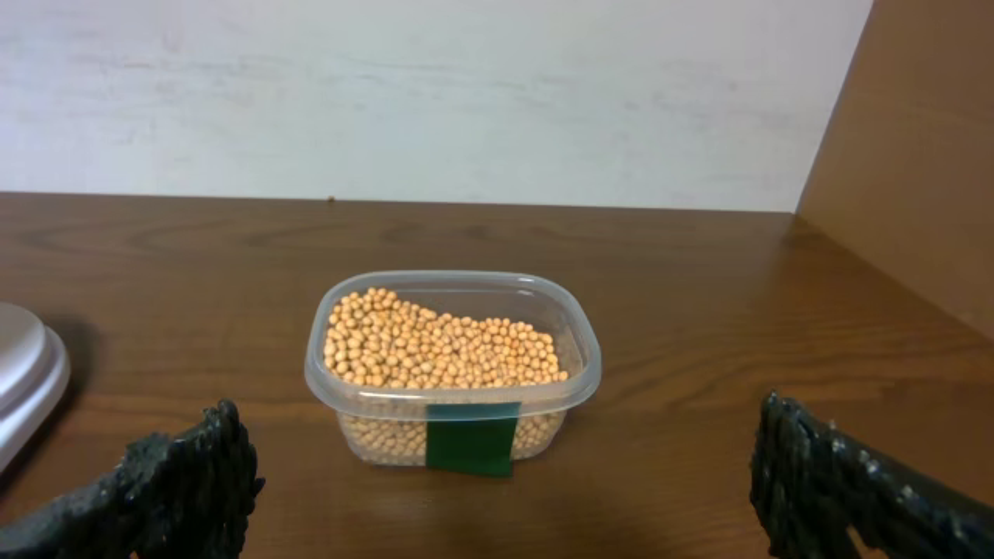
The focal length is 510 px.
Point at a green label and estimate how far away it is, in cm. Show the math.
Location: (471, 440)
Edges: (426, 440), (513, 440)
Size in the image = 513 - 426 = 87 px
Actual size ≈ 4.6 cm
Depth = focal length × actual size / size in the image = 510 × 4.6 / 87 = 27.0 cm
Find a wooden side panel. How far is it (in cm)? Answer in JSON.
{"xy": [918, 156], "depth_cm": 53.1}
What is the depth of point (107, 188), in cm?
54.1
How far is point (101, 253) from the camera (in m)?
0.448
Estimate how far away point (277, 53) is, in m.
0.503
